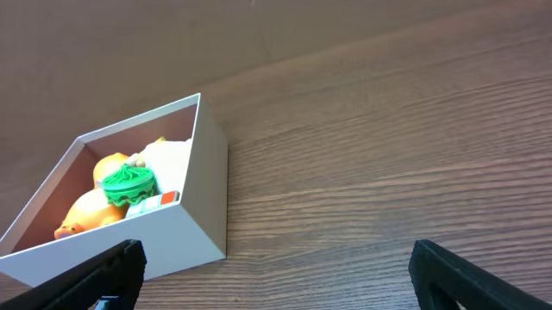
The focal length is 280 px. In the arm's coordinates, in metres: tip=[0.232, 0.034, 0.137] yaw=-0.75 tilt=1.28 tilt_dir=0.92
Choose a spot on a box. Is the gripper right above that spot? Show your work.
Box: pixel (181, 231)
Where the gripper would land: below the image
Gap right in the image ≈ -0.114 m
Gap up in the image ≈ 0.088 m
Image right, in the arm's axes = (cos(yaw), sin(yaw)) = (cos(-0.75), sin(-0.75)) = (0.732, -0.682)
Image up, in the arm's axes = (-sin(yaw), cos(yaw)) = (0.682, 0.732)
Move = gap right · image right + gap up · image up = -0.114 · (0.732, -0.682) + 0.088 · (0.682, 0.732) = (-0.023, 0.142) m
Target = tip + move = (0.232, 0.034) + (-0.023, 0.142) = (0.209, 0.176) m
Distance to move = √((-0.023)² + 0.142²) = 0.144 m
Lined up (within 0.02 m)? 0.144 ≥ 0.02, so no
